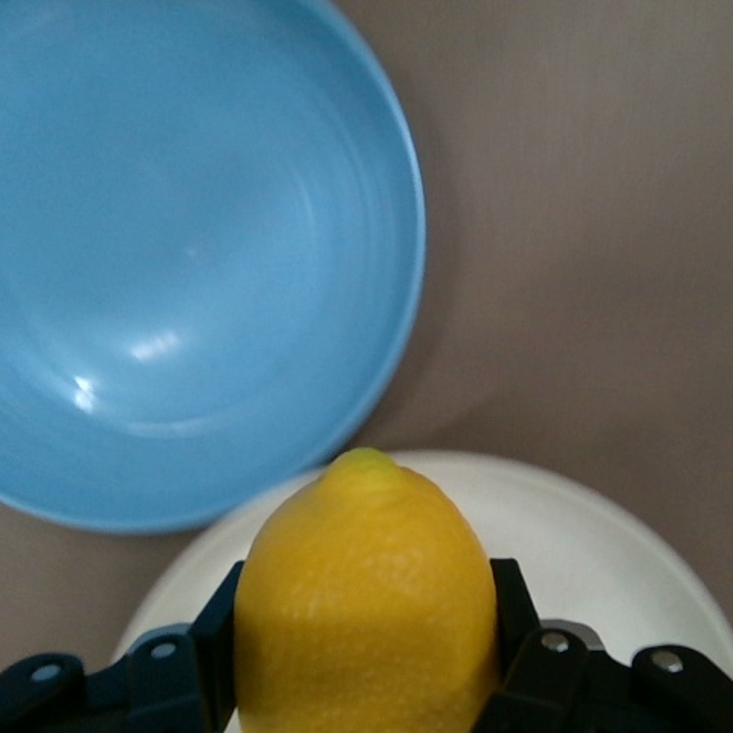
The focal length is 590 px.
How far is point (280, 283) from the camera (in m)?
0.213
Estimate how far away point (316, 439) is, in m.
0.202
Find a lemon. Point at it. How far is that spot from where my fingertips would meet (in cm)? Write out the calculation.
Where the fingertips would meet: pixel (375, 584), depth ≈ 16.4 cm
Lemon: pixel (365, 603), depth ≈ 11.5 cm
Ahead = object depth - fingertip depth = 11.5 - 16.4 = -4.9 cm
Right of the fingertips ≈ 0.1 cm
Down from the fingertips ≈ -1.4 cm
Total distance = √(ahead² + right² + down²) = √((-4.9)² + 0.1² + (-1.4)²) = 5.1 cm
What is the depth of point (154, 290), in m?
0.214
